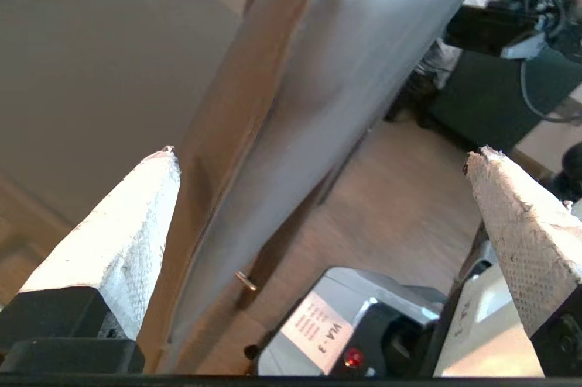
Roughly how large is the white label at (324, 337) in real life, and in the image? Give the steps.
Real size ≈ 10.1 cm
Edges: (295, 310), (341, 352)
Apparent size = √((341 − 295)² + (352 − 310)²) = 62 px
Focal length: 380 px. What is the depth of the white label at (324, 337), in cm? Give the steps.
Depth = focal length × real size ÷ apparent size = 380 × 10.1 ÷ 62 = 61.9 cm
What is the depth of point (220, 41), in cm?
51.2
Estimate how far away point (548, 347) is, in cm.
9.0
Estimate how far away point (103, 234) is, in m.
0.093
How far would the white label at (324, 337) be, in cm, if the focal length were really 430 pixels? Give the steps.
Depth = focal length × real size ÷ apparent size = 430 × 10.1 ÷ 62 = 70.0 cm
